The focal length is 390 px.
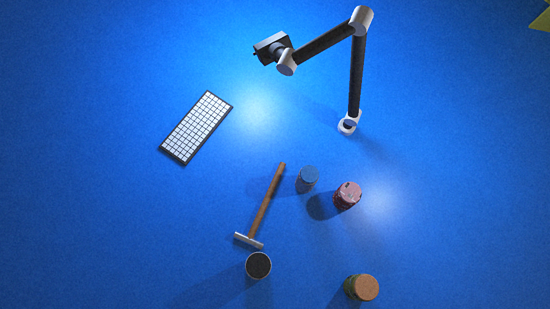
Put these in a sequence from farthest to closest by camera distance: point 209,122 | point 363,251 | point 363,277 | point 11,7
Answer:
point 11,7, point 209,122, point 363,251, point 363,277

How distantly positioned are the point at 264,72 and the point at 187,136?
419 mm

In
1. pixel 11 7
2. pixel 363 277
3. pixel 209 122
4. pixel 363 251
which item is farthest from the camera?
pixel 11 7

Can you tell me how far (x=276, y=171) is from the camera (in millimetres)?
1467

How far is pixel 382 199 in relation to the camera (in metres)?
1.475

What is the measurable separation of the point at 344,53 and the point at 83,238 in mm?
1251

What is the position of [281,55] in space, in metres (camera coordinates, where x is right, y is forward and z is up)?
(0.017, 1.069, 0.273)

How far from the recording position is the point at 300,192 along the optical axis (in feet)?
4.759

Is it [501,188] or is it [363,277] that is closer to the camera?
[363,277]

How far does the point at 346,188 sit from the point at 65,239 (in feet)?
3.255

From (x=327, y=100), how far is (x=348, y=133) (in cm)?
17.0

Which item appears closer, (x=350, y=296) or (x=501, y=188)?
(x=350, y=296)

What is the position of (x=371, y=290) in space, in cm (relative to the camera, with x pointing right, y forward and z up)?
(30.3, 122.2, -42.8)

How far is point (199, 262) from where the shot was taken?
1.361 m

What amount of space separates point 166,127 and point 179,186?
0.799 ft

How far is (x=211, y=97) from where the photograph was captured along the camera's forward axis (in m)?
1.549

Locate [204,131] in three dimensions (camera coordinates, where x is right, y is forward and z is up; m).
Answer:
(-0.274, 1.504, 0.089)

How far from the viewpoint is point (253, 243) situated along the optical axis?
4.488ft

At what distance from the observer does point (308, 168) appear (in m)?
1.335

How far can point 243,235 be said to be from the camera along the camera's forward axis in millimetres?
1376

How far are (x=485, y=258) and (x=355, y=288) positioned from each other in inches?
22.17

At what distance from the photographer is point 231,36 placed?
5.463ft
